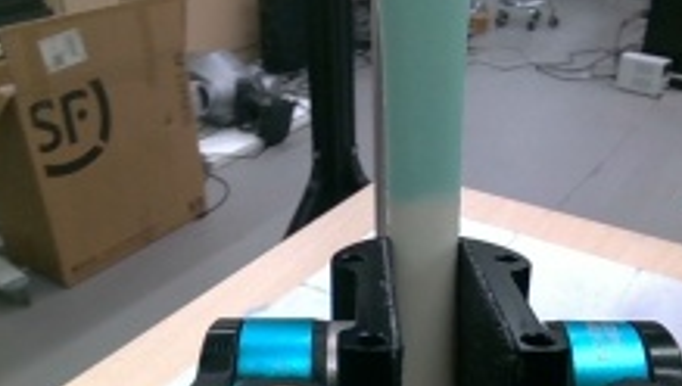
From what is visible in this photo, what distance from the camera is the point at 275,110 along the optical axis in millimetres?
2632

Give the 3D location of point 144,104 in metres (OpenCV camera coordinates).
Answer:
(-0.529, -0.235, 1.877)

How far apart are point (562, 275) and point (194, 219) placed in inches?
65.07

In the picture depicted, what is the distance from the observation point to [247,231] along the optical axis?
81.63 inches

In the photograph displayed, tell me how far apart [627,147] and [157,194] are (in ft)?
5.923

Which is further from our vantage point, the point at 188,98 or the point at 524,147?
the point at 524,147

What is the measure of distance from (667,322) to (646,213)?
5.779 ft

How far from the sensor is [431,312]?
0.095 meters

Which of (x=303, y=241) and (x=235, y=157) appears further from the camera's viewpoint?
(x=235, y=157)

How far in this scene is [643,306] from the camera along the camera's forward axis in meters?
0.587

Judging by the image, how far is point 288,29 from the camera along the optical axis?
341.1cm

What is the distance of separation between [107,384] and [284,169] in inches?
78.47

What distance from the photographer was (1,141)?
1.680 meters

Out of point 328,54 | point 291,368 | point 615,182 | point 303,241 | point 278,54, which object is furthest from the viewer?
point 278,54

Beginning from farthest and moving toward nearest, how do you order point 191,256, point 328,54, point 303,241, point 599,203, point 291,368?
point 599,203 → point 191,256 → point 328,54 → point 303,241 → point 291,368

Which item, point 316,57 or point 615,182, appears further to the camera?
point 615,182

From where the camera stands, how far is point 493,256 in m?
0.096

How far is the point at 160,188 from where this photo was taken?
2000 mm

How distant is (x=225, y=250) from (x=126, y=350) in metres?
1.436

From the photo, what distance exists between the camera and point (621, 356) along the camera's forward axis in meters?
0.074

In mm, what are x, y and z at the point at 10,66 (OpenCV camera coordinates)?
(-725, -274, 1538)

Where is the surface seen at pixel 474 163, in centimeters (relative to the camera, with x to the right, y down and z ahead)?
(50.7, -10.7, 256.9)

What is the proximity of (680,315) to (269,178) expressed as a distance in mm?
1938
